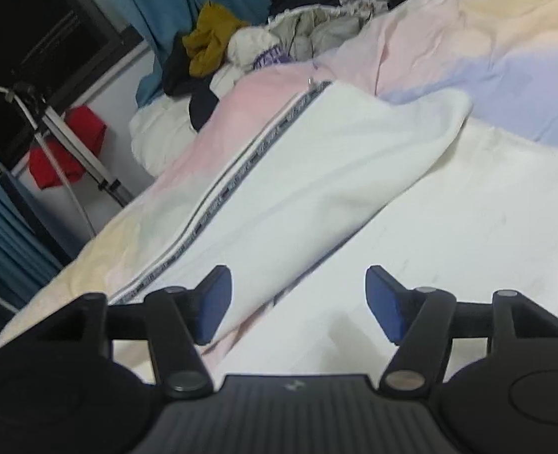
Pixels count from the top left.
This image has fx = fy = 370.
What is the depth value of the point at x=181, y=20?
129.0 centimetres
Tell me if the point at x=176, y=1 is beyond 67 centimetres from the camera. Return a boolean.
true
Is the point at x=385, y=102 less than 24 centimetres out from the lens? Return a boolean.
false
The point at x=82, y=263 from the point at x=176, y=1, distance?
115.1 centimetres
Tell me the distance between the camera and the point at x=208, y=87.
110.2 centimetres
